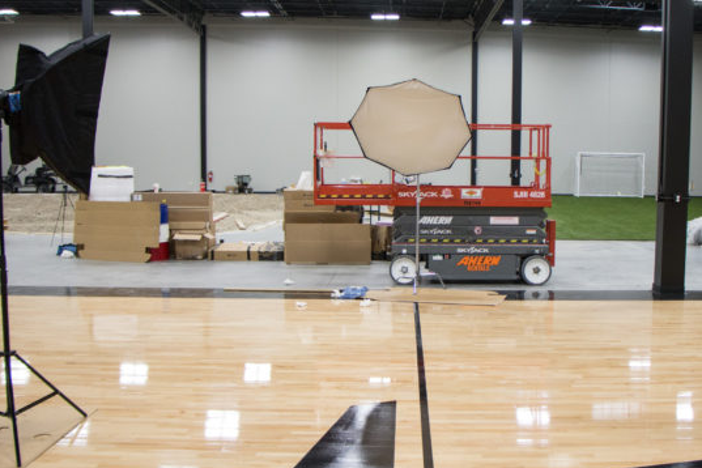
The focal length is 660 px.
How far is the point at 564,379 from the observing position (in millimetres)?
4220

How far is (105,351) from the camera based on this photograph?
5.13m

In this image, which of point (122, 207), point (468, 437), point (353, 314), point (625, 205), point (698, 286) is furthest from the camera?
point (625, 205)

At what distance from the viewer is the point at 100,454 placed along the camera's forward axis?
323 cm

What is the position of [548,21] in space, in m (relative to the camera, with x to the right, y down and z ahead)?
(7.14, -7.67, 23.58)

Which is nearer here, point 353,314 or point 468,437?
point 468,437

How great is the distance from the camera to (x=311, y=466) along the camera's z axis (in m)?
3.02

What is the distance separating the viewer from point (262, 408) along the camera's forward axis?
3802 mm

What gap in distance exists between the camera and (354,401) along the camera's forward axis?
12.7 feet

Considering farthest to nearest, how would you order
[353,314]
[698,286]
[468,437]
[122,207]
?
[122,207] > [698,286] > [353,314] > [468,437]

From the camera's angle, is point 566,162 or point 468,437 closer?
point 468,437

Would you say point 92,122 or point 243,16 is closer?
point 92,122

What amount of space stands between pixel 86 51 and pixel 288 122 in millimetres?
21304

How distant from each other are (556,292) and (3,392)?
5.44 m

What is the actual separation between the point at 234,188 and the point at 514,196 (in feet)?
56.6

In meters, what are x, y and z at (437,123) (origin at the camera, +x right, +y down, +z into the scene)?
(0.88, -1.12, 6.70)

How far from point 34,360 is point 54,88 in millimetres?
2342

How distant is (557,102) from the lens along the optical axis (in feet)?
79.6

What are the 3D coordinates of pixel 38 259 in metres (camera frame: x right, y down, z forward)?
(-4.54, 0.38, 10.15)

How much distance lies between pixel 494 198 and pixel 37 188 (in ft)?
71.4

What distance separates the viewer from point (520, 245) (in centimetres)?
790

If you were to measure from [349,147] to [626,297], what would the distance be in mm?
17940

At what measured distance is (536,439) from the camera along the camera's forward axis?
3.24m
